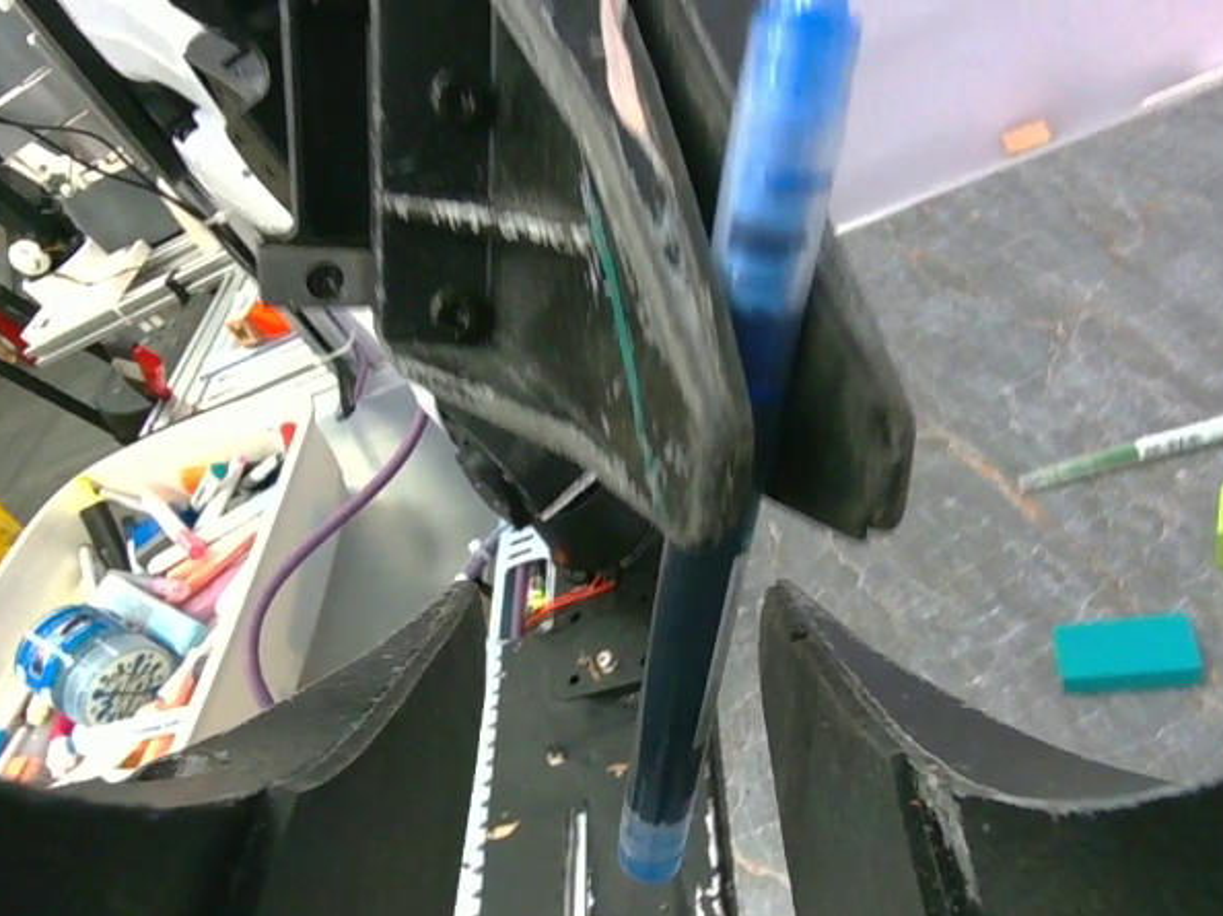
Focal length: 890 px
If you guide a person sharing the camera's view toward the teal block at (1129, 653) by clock directions, with 12 straight ahead, is it closer to 9 o'clock or 3 o'clock?
(a) 3 o'clock (b) 9 o'clock

a

Pulling the teal block at (1129, 653) to centre it in the picture: is the leading edge its left or right side?
(a) right (b) left

b

